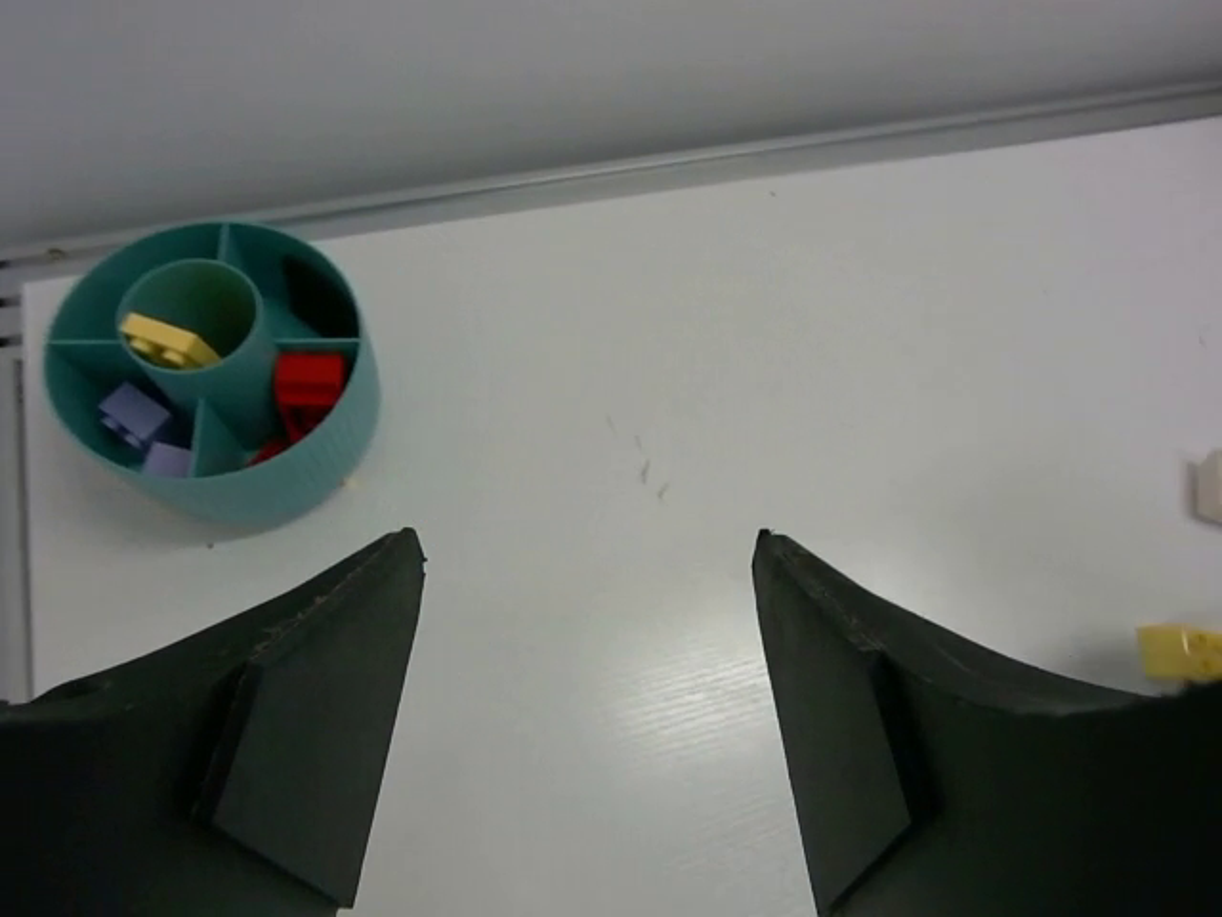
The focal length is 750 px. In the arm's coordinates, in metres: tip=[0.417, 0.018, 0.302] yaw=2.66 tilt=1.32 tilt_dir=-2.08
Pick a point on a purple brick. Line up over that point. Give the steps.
Purple brick: pixel (134, 415)
Going straight down, the gripper lands at: (545, 723)
Offset right in the picture: about -0.219 m
Offset up in the picture: about 0.140 m
Picture right, in the arm's axes = (cos(yaw), sin(yaw)) = (cos(2.66), sin(2.66)) = (-0.886, 0.463)
Picture up, in the arm's axes = (-sin(yaw), cos(yaw)) = (-0.463, -0.886)
Move = offset right * picture right + offset up * picture up = -0.219 * (-0.886, 0.463) + 0.140 * (-0.463, -0.886) = (0.129, -0.225) m
New position = tip + move = (0.417, 0.018) + (0.129, -0.225) = (0.546, -0.207) m
Length of the move = sqrt(0.129^2 + (-0.225)^2) = 0.259 m
Lined up already (within 0.02 m)? 0.259 >= 0.02, so no
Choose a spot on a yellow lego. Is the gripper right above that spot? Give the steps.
Yellow lego: pixel (167, 344)
Going straight down, the gripper lands at: (545, 723)
Offset right in the picture: about -0.180 m
Offset up in the picture: about 0.146 m
Picture right, in the arm's axes = (cos(yaw), sin(yaw)) = (cos(2.66), sin(2.66)) = (-0.886, 0.463)
Picture up, in the arm's axes = (-sin(yaw), cos(yaw)) = (-0.463, -0.886)
Move = offset right * picture right + offset up * picture up = -0.180 * (-0.886, 0.463) + 0.146 * (-0.463, -0.886) = (0.092, -0.213) m
New position = tip + move = (0.417, 0.018) + (0.092, -0.213) = (0.509, -0.195) m
Length of the move = sqrt(0.092^2 + (-0.213)^2) = 0.232 m
Lined up (within 0.02 m)? 0.232 >= 0.02, so no
